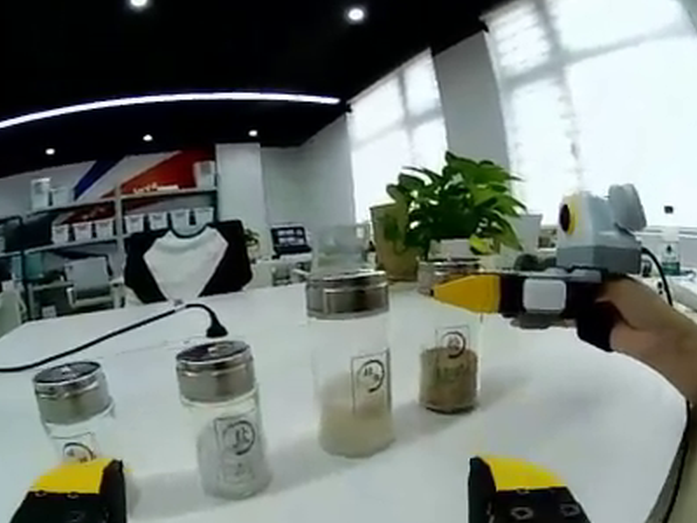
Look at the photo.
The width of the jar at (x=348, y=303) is 49 mm.
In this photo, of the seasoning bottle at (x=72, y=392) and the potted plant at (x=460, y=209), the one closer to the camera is the seasoning bottle.
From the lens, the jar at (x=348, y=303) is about 222 mm away.
